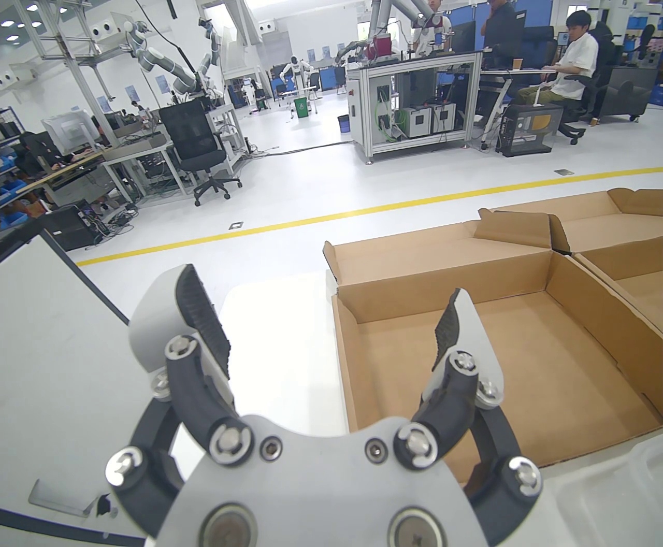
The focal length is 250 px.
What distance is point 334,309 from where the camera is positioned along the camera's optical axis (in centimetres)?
31.4

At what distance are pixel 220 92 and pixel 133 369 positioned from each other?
172.16 inches

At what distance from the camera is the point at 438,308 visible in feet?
1.20

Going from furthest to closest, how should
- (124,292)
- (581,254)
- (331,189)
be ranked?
(331,189) > (124,292) > (581,254)

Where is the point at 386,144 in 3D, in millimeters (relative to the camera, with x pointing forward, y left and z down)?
(2765, -712, -1491)

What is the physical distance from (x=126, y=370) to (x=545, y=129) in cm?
367.3

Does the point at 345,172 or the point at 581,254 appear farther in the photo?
the point at 345,172

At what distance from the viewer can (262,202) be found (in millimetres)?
2547

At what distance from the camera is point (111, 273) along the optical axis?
80.57 inches

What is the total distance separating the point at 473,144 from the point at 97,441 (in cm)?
371.3

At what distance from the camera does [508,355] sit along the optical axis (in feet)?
0.97

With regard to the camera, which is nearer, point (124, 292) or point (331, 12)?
point (124, 292)

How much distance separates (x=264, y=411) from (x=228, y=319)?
0.18 metres

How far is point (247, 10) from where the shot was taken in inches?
182.12

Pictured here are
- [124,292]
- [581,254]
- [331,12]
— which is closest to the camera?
[581,254]

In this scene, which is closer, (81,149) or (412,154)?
(412,154)

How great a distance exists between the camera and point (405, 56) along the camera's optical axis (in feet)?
8.59

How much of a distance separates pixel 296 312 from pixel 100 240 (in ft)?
11.00

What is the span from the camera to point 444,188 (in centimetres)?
213.6

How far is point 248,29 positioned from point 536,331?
23.683 feet

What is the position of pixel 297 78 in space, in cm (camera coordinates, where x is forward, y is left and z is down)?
(561.3, 59.8, -462.0)

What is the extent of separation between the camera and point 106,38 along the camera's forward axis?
106.26 inches

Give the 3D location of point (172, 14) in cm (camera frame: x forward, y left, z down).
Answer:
(286.9, 195.0, -338.8)
